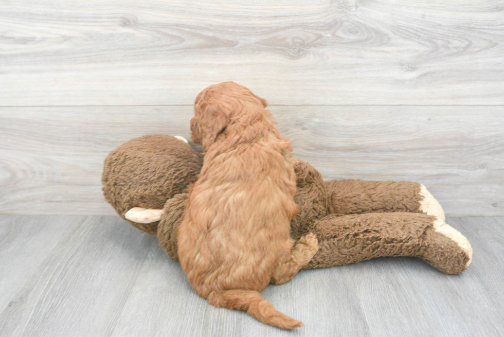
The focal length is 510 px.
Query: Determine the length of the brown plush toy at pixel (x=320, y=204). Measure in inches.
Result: Around 18.5 in
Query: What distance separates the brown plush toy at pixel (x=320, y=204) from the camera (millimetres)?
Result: Around 678 mm
